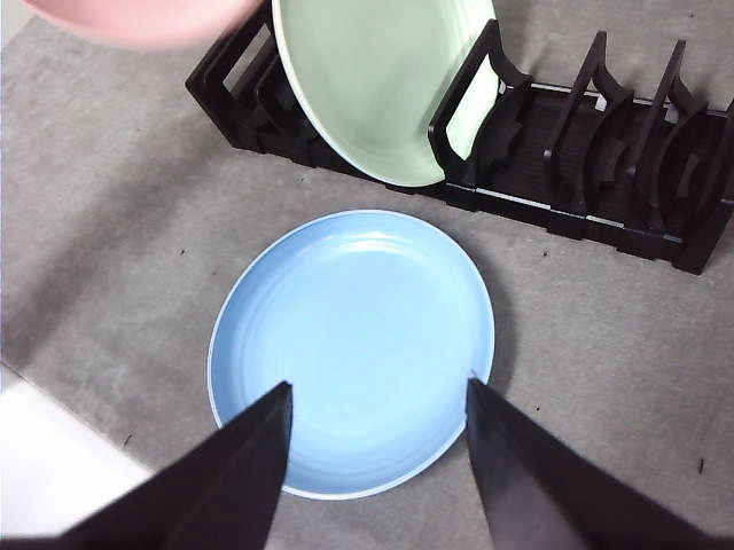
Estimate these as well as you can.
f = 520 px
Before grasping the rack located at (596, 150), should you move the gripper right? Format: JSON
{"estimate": true}
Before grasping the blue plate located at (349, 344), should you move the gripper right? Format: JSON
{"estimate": false}
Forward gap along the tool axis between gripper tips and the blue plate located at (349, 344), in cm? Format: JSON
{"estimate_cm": 21.6}
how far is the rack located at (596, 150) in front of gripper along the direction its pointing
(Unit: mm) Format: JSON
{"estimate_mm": 263}
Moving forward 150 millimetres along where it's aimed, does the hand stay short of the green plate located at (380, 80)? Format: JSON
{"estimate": true}
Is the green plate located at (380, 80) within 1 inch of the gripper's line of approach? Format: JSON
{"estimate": false}
